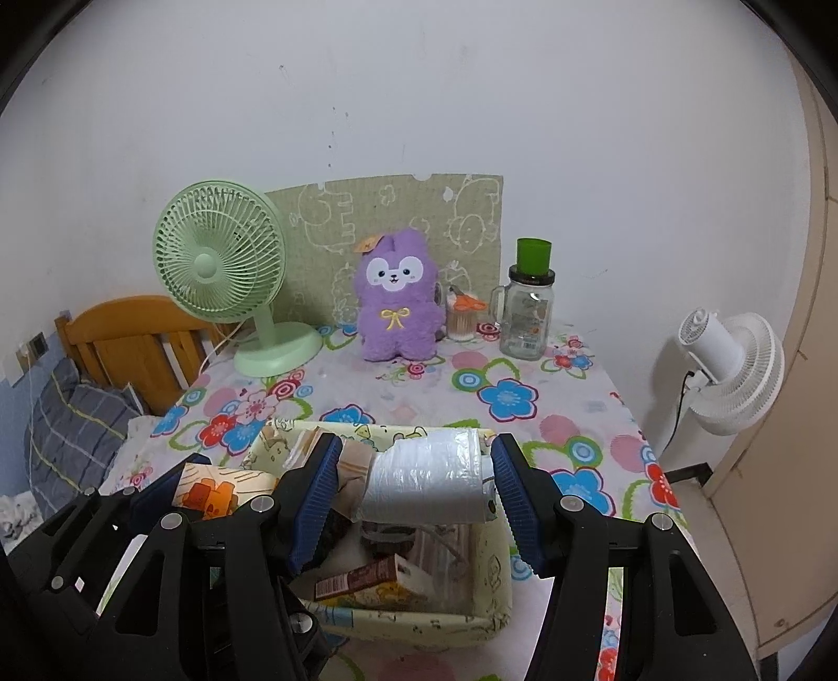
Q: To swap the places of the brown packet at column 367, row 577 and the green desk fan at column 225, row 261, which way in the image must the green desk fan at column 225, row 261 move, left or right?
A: Right
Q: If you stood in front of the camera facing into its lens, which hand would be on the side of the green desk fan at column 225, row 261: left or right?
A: Right
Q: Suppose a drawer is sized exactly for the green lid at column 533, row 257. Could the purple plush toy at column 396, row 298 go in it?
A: No
